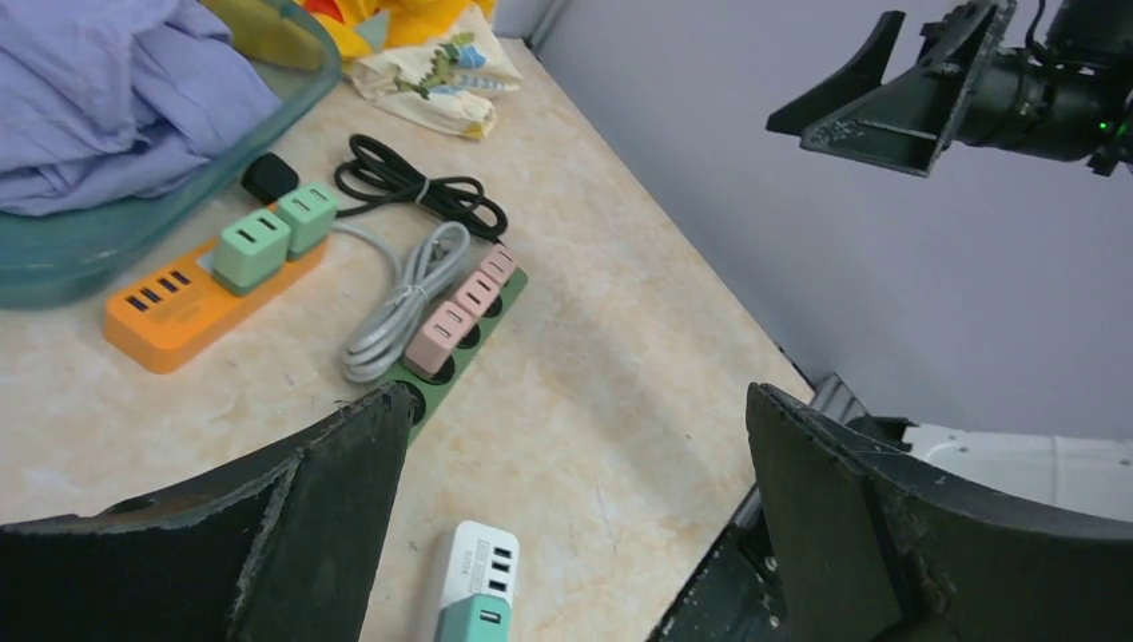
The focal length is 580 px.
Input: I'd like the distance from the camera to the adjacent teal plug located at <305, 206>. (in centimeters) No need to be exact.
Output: 40 cm
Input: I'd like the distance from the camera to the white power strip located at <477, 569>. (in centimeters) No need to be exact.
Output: 37 cm
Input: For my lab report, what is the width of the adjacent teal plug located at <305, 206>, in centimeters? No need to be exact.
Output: 3 cm
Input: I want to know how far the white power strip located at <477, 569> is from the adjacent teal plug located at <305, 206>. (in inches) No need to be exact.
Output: 11 in
